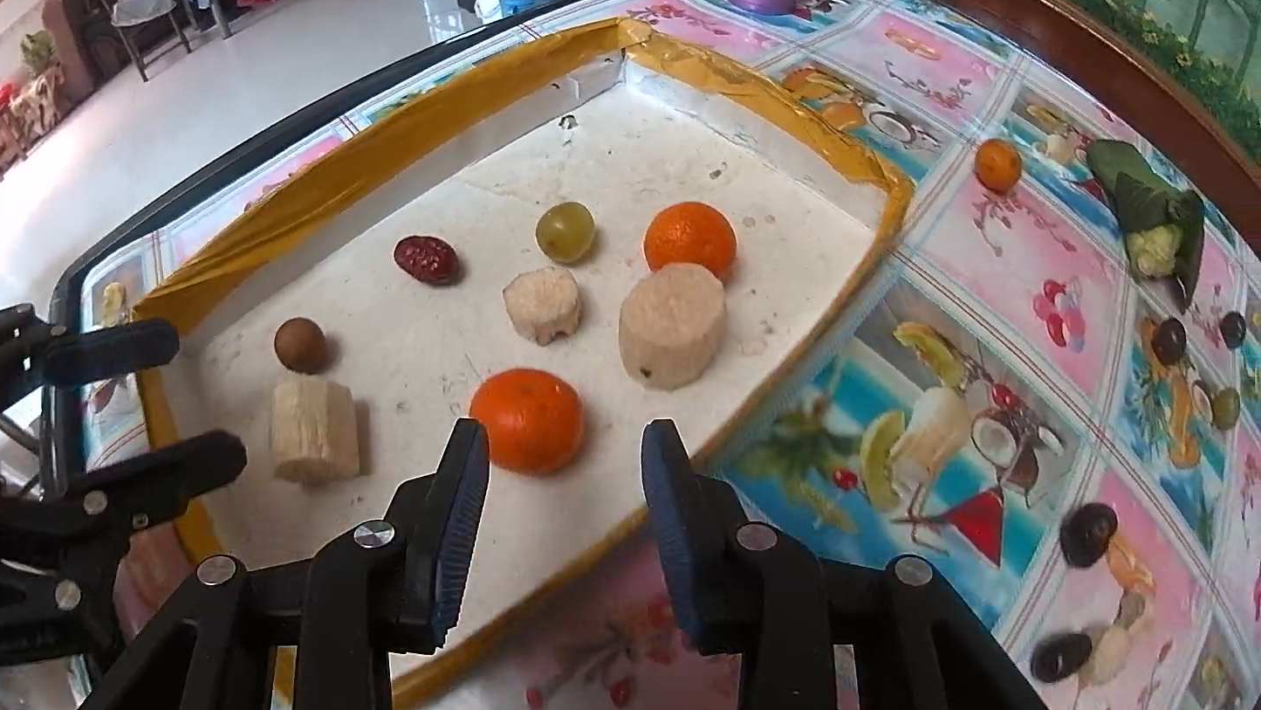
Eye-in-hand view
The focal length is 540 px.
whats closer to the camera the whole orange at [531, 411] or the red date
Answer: the whole orange
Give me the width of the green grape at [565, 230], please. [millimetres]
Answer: 24 mm
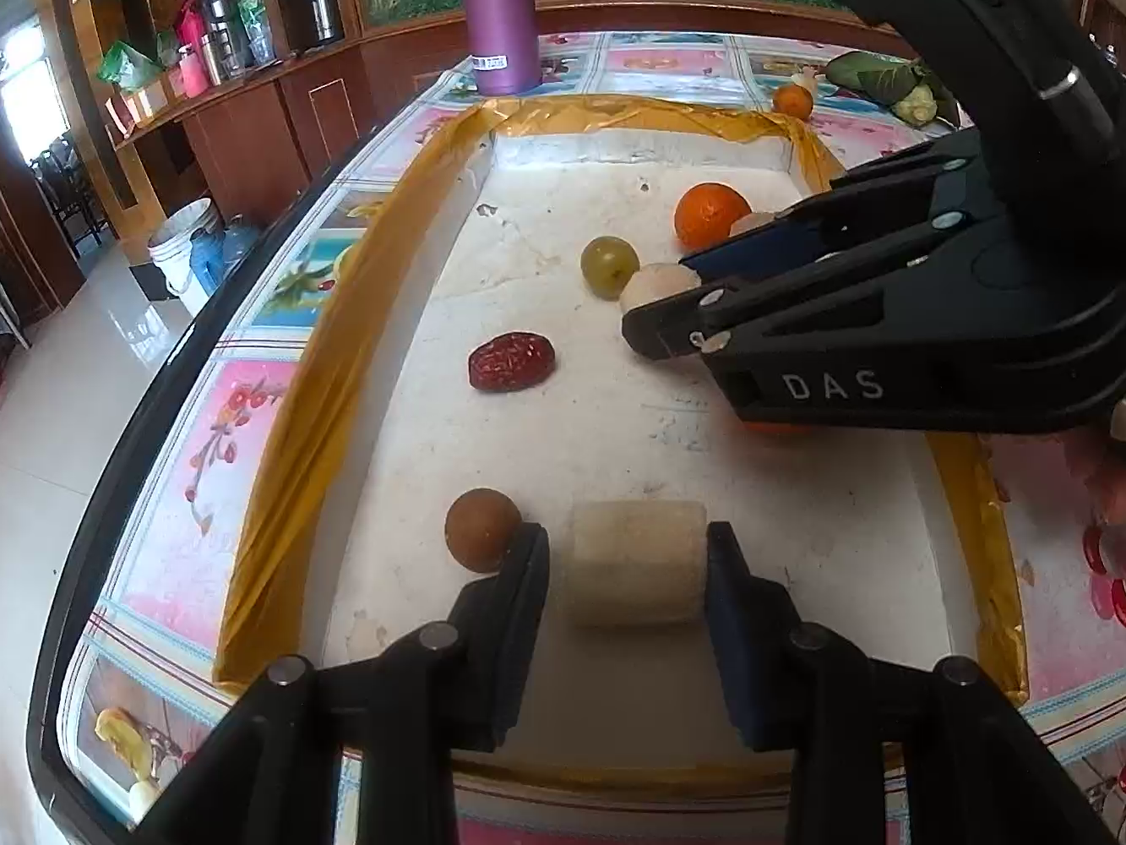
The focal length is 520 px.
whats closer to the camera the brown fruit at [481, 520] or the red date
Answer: the brown fruit
